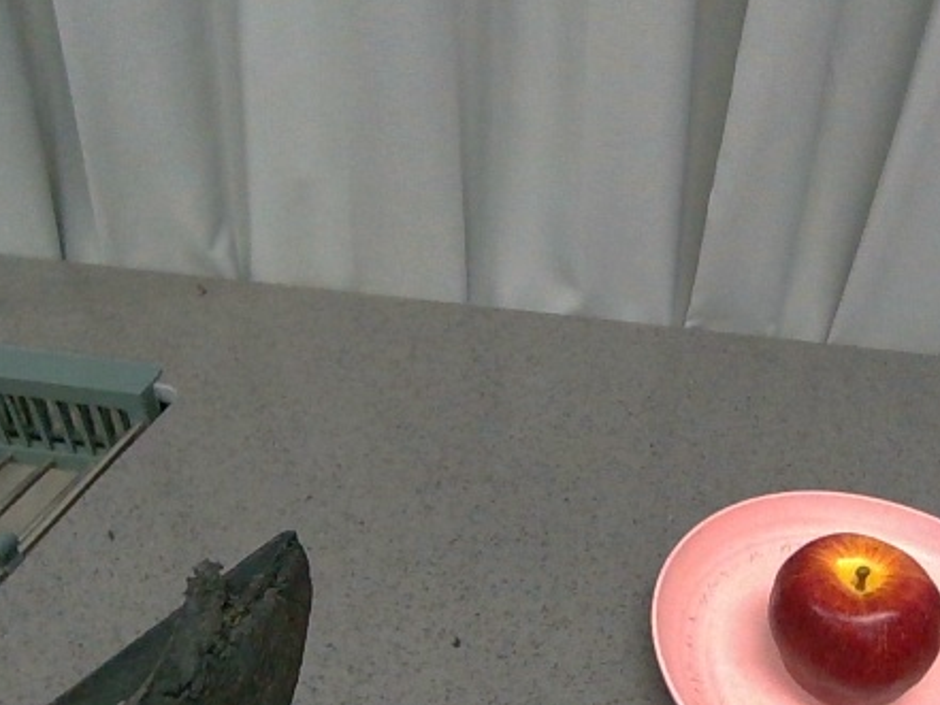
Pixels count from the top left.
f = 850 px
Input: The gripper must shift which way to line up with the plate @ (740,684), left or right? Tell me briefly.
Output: Right, judging by the image.
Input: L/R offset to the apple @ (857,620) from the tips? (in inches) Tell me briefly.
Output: Around 4.6 inches to the right.
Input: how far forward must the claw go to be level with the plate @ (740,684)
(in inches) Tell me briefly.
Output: 8.8 inches in the pointing direction.
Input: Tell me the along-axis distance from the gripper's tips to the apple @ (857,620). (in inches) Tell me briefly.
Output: 8.1 inches from the fingertips.
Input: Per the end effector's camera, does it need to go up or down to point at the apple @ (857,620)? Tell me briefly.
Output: Go down to aim at the apple @ (857,620).
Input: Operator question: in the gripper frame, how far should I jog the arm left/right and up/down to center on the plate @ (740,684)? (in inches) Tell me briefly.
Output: Shift 2.8 inches to the right and 10.6 inches down.
